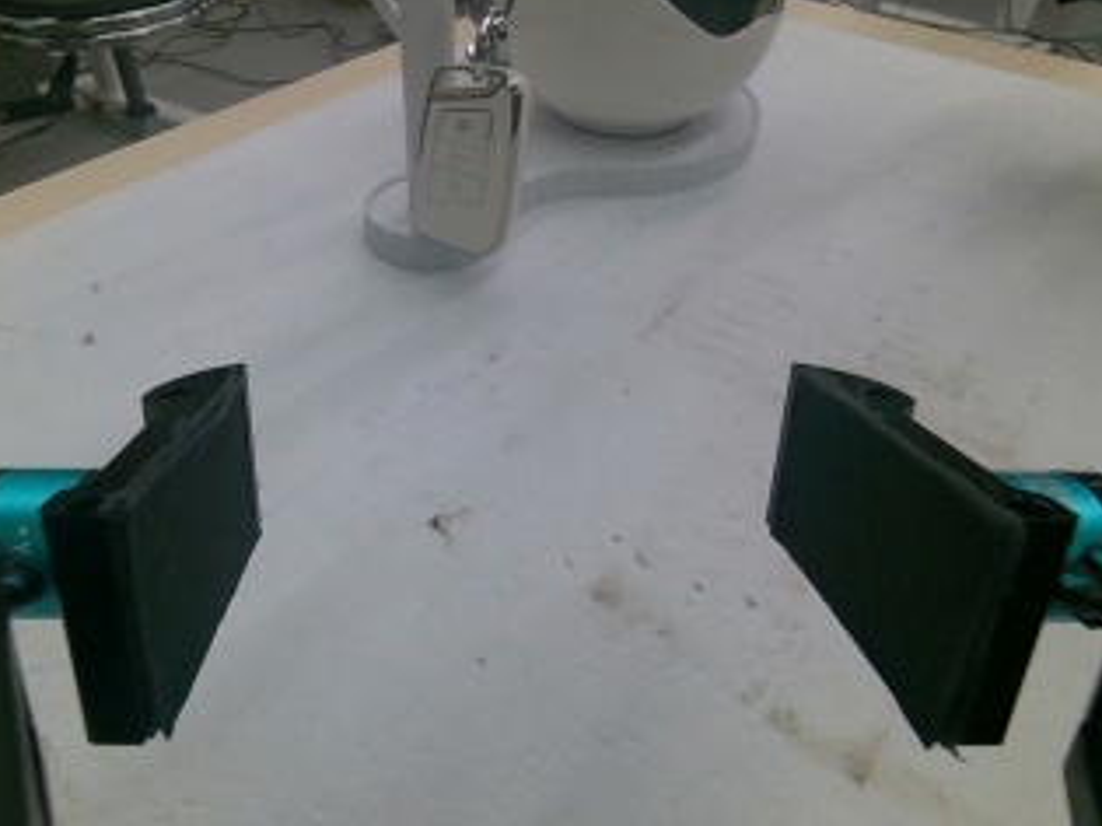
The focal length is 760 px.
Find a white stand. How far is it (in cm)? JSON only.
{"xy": [585, 166], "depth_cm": 34.5}
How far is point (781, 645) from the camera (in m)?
0.190
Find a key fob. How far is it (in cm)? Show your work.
Location: (467, 183)
Edges: (456, 247), (482, 67)
Span in pixels = √((482 − 456)² + (247 − 67)²) = 182 px
Actual span ≈ 6.5 cm
Depth = focal length × actual span / span in pixels = 760 × 6.5 / 182 = 27.1 cm
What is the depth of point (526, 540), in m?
0.213
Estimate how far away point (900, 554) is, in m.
0.083
